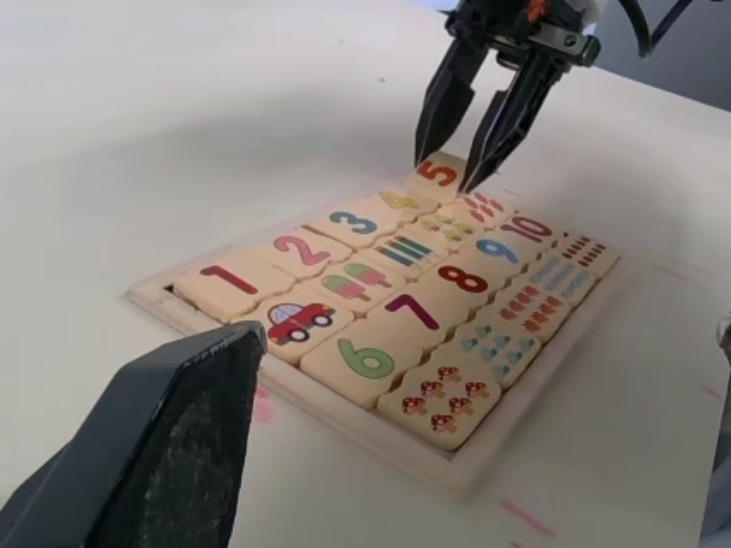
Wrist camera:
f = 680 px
In the depth comparison of the surface at (x=390, y=545) and the surface at (x=168, y=328), the closer one is the surface at (x=390, y=545).
The surface at (x=252, y=180) lies at roughly 32.4 centimetres from the camera.
The surface at (x=390, y=545) and the surface at (x=704, y=450) are 12.0 centimetres apart.
The range from the camera to the surface at (x=302, y=507) is 16.8 centimetres.
Measured from the camera, the surface at (x=261, y=137) is 37.2 centimetres away.
Looking through the camera, the surface at (x=238, y=421) is about 9.5 centimetres away.
